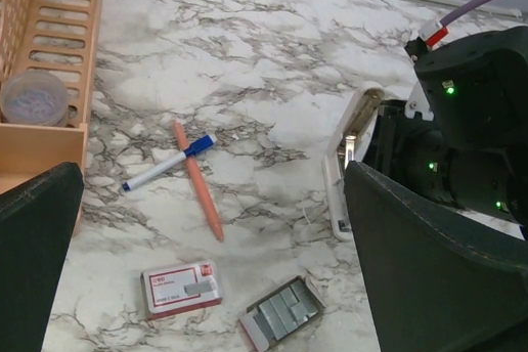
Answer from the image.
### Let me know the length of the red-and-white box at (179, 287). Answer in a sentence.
I'd say 6.6 centimeters.

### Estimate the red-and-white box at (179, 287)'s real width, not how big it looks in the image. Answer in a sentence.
My estimate is 3.9 centimeters.

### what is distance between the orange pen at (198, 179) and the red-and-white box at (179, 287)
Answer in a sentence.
I get 11.1 centimeters.

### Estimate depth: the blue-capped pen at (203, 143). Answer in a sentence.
I'd estimate 47.3 centimeters.

